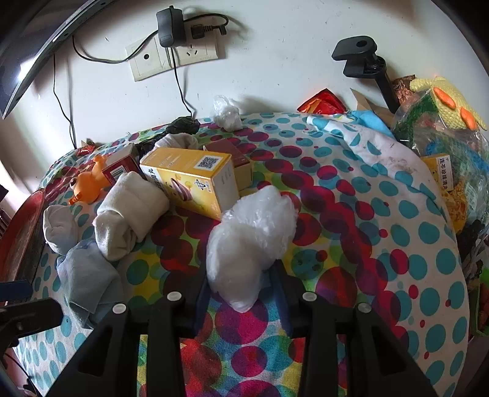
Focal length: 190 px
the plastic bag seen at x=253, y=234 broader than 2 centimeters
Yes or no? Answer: yes
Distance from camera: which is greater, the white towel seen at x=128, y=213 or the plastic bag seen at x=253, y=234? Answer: white towel
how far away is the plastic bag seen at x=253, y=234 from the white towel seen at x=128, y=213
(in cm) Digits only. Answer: 10.4
